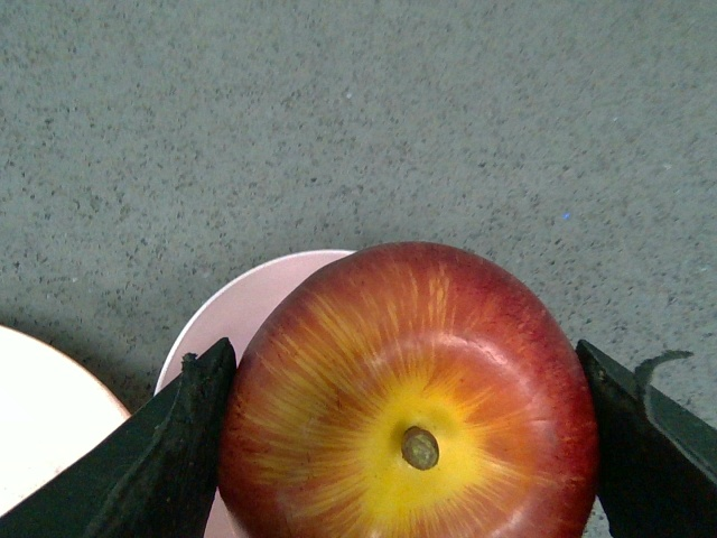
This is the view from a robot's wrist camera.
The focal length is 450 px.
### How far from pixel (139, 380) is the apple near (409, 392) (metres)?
Approximately 0.149 m.

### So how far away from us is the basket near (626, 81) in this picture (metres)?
I can't tell, because I don't see any basket.

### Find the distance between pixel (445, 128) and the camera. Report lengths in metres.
Depth: 0.256 m.

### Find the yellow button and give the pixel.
I can't tell, because I don't see any yellow button.

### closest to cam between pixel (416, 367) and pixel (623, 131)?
Pretty sure it's pixel (416, 367).

